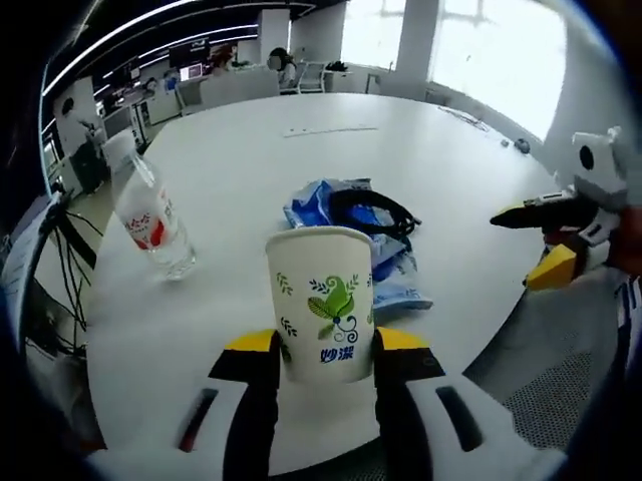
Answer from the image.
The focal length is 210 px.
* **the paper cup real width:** 2.0 inches
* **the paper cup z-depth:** 3.9 inches
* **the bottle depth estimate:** 6.4 inches
